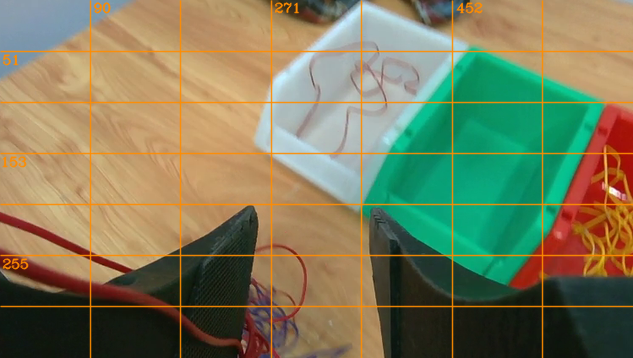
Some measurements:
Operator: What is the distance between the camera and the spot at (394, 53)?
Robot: 0.378 m
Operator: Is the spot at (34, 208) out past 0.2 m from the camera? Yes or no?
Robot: yes
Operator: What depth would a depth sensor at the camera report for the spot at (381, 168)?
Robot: 0.283 m
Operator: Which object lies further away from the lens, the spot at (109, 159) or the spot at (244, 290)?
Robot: the spot at (109, 159)
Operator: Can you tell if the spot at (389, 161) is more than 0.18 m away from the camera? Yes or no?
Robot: yes
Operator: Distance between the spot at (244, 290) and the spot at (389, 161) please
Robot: 0.182 m
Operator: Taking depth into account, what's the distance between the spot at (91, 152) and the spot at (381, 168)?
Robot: 0.305 m
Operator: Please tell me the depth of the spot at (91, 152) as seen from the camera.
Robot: 0.385 m
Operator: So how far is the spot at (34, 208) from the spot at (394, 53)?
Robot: 0.388 m
